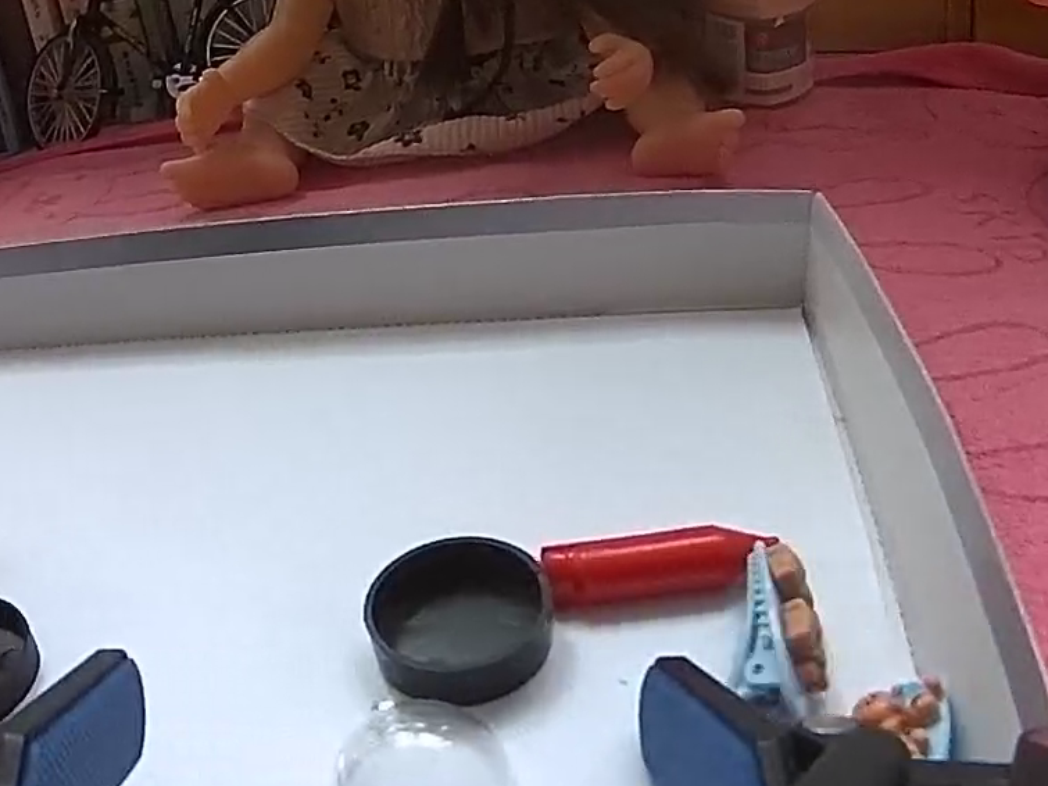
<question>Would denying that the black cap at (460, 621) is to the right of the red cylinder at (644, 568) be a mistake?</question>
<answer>No.</answer>
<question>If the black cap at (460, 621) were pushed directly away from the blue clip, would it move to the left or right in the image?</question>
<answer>Left.</answer>
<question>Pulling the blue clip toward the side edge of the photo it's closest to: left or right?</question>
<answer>Right.</answer>
